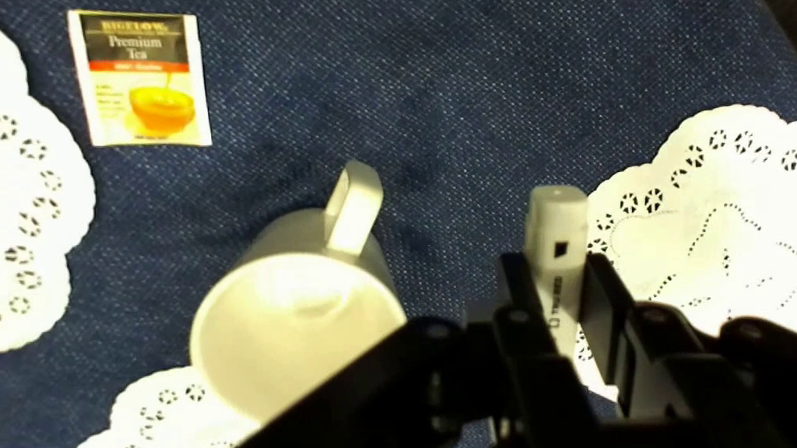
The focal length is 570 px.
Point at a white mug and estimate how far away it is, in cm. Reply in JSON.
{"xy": [288, 335], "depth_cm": 32.0}
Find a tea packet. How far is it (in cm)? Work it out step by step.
Location: (141, 78)
Edges: (131, 12), (147, 144)
Apparent size = √((147 - 131)² + (144 - 12)²) = 133 px
Physical size ≈ 6.3 cm
Depth = focal length × physical size / apparent size = 570 × 6.3 / 133 = 27.0 cm
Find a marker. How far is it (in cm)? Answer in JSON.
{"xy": [556, 229], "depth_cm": 15.8}
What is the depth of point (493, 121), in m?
0.327
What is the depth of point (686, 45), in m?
0.331
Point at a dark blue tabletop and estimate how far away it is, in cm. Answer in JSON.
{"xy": [444, 63], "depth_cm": 31.0}
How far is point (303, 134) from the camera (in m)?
0.309
